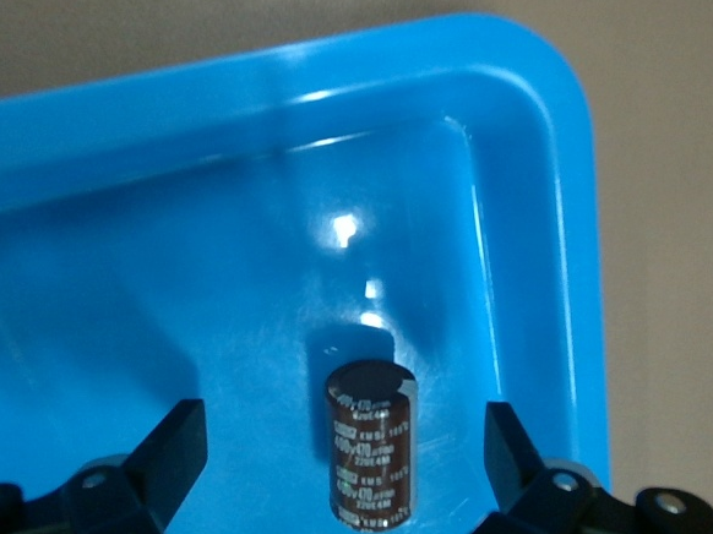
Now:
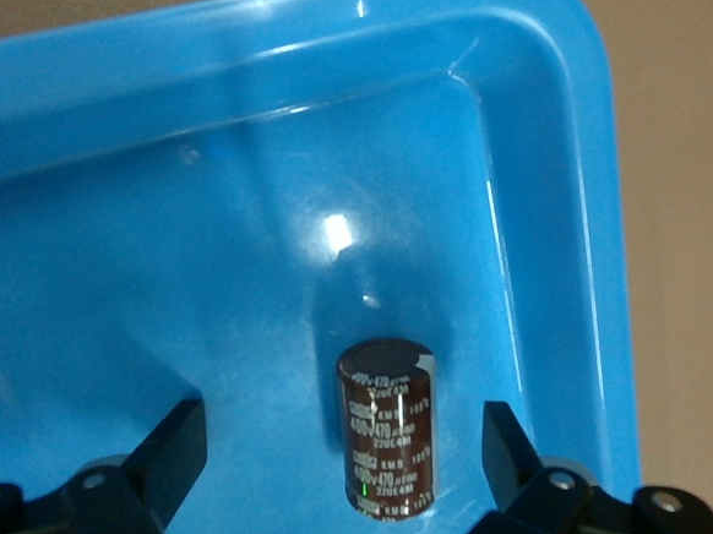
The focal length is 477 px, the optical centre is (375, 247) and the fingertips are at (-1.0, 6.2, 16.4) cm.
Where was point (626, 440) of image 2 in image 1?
[596, 439]
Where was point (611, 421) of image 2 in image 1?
[582, 423]
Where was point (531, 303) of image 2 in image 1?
[511, 319]
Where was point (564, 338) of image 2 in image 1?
[540, 352]
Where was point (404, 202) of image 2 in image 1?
[402, 227]
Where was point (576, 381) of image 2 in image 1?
[550, 386]
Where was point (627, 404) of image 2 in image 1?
[598, 407]
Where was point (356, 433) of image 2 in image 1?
[339, 450]
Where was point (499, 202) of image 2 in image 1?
[484, 228]
